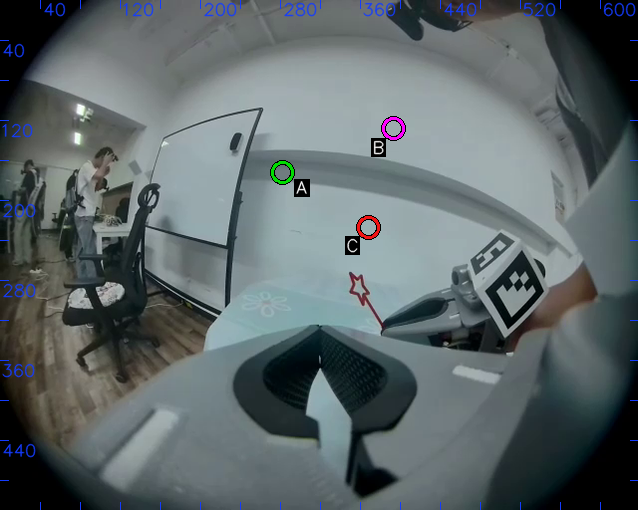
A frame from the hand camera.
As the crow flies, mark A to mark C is 74.7 cm.
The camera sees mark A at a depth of 103.2 cm.
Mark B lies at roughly 72.7 cm from the camera.
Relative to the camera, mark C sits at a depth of 95.7 cm.
